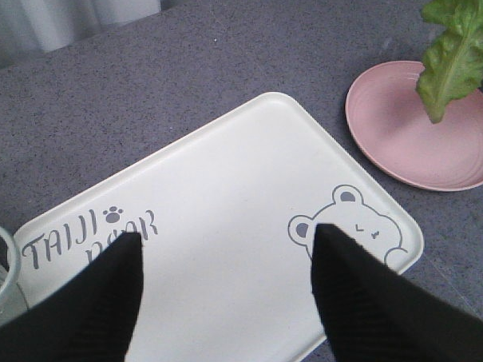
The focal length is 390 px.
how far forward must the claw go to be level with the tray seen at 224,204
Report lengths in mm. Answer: Around 287 millimetres to go.
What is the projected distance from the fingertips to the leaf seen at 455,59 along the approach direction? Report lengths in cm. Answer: It's 28.8 centimetres.
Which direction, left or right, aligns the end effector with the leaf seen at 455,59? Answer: For the leaf seen at 455,59, it's right.
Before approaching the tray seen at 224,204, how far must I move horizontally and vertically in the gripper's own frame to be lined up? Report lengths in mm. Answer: Go 4 millimetres right and 143 millimetres down.
